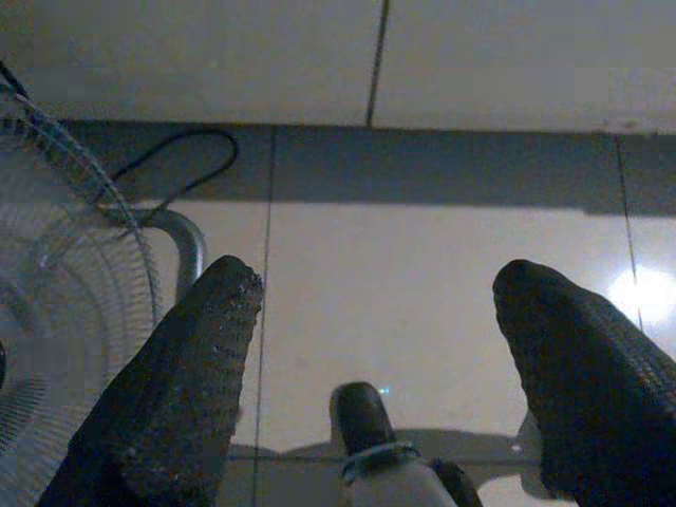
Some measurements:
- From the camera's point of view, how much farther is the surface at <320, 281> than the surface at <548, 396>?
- approximately 22.6 inches
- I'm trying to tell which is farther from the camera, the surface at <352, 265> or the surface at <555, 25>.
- the surface at <352, 265>
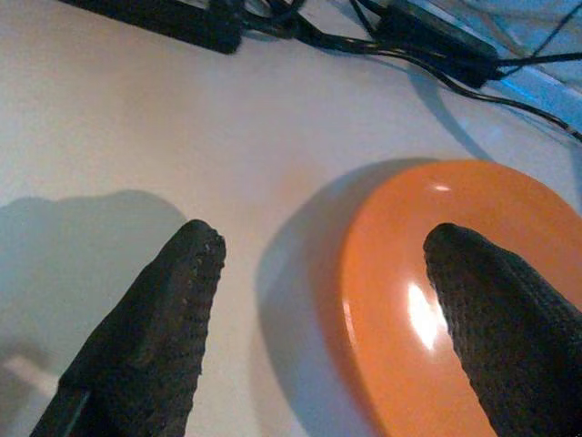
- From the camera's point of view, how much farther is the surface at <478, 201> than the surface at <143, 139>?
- approximately 2.2 inches
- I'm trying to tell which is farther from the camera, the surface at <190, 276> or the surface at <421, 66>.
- the surface at <421, 66>
